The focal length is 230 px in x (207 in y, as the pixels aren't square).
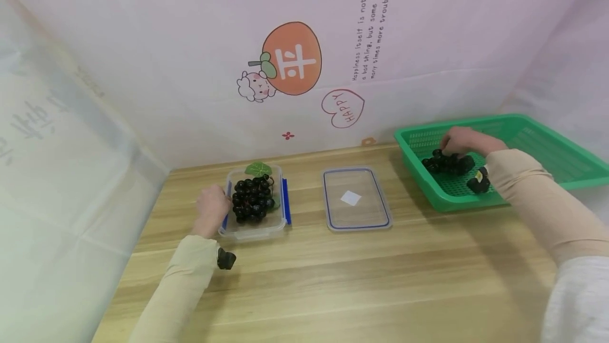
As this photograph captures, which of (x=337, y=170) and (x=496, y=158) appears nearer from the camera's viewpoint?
(x=496, y=158)

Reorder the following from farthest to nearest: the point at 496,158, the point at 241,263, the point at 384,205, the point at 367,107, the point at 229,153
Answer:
the point at 229,153, the point at 367,107, the point at 384,205, the point at 241,263, the point at 496,158

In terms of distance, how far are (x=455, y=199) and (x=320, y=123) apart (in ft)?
1.218

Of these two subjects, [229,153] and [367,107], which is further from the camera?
[229,153]

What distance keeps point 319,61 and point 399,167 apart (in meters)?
0.383

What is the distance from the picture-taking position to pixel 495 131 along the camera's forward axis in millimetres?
648

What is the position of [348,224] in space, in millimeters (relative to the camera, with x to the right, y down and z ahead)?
(114, 135, 516)

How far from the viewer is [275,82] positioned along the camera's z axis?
1.678 ft

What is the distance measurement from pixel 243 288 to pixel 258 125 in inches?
16.96

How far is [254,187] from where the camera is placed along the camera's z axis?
0.544m

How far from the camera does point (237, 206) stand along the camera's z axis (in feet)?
1.788

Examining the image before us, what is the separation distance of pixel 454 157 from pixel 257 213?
47.6 centimetres

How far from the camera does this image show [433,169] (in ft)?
1.803

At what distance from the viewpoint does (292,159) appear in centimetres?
70.0

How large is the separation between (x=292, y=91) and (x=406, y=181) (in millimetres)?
395

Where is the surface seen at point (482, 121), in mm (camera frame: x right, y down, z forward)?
(470, -141, 581)

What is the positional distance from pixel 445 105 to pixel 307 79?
1.348 feet

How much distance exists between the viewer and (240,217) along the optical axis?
1.726ft

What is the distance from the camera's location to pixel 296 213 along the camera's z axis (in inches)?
21.74

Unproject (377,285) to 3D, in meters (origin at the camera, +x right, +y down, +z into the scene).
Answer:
(0.148, 0.239, 0.425)

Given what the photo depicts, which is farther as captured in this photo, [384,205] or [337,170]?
[337,170]

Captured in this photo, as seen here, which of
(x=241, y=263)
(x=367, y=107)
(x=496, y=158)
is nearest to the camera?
(x=496, y=158)

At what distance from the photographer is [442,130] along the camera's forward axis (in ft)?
1.988
